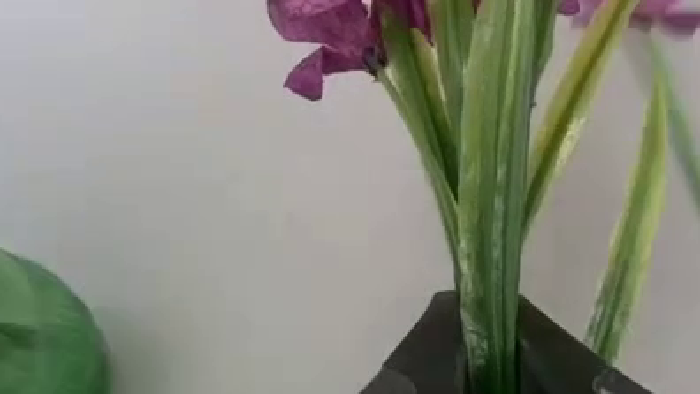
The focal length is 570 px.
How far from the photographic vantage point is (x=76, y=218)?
0.899ft

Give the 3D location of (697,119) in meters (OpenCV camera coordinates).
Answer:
(0.164, -0.037, 0.252)

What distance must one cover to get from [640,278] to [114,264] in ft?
0.723

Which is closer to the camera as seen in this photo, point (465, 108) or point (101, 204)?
point (465, 108)

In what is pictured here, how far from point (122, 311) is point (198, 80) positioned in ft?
0.411

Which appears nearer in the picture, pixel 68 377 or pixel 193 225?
pixel 68 377

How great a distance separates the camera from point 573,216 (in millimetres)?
236

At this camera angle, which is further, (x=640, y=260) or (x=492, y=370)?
(x=640, y=260)

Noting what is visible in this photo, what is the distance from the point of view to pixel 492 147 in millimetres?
88

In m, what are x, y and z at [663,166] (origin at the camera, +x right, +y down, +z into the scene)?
(0.141, -0.014, 0.242)

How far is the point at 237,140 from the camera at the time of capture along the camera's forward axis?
0.935 ft

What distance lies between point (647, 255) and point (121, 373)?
0.215 meters

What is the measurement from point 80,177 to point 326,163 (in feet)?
0.379

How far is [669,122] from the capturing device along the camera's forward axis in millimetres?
254

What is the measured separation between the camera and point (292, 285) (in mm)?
239

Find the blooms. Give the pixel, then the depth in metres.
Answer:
(333, 18), 0.104 metres

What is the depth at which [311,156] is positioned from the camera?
0.898ft

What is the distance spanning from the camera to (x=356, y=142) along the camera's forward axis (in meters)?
0.274
